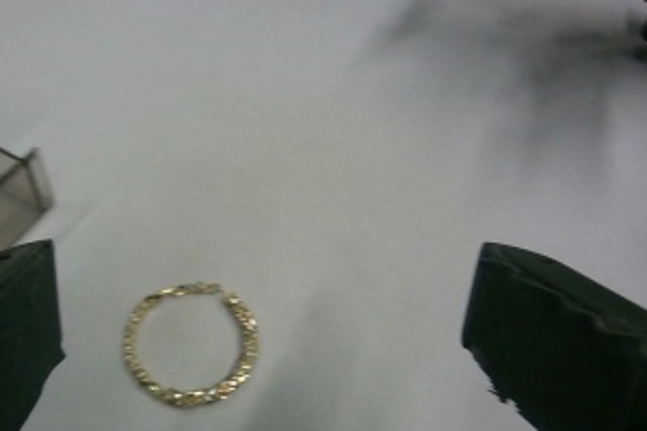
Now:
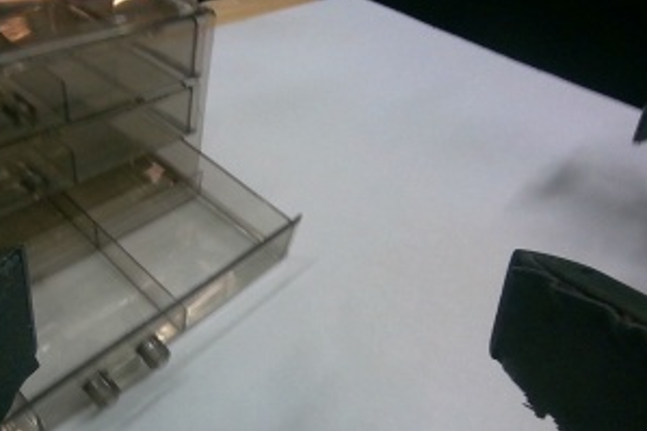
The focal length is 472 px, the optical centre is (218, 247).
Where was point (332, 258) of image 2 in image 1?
[121, 192]
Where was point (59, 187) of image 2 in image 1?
out of view
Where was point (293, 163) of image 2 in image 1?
[69, 66]
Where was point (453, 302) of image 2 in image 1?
[287, 212]
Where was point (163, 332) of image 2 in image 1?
out of view
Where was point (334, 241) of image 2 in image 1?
[125, 166]
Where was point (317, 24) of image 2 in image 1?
out of view
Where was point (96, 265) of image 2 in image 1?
out of view
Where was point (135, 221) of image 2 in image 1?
out of view
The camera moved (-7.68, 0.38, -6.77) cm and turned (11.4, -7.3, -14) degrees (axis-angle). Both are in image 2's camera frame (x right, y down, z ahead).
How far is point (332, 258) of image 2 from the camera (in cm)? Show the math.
Match in image 1: (121, 192)
Lens distortion: small
With the camera's turn undone = (121, 192) rotated by (-11.4, 7.3, 14) degrees = (187, 271)
Parallax in x = 187 - 332 = -145 px
Pixels from centre = 187 - 218 = -31 px
Depth = (focal length * move right - pixels from centre * move ahead) / parallax = (472 * (-7.68) - (-31) * (-6.77)) / (-145) = (-3624.96 - 209.87) / (-145) = -3834.83 / (-145) = 26.4 cm
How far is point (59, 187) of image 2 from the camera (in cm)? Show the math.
Match in image 1: out of view, so can't triangulate
Depth by eye ≈ 21.5 cm
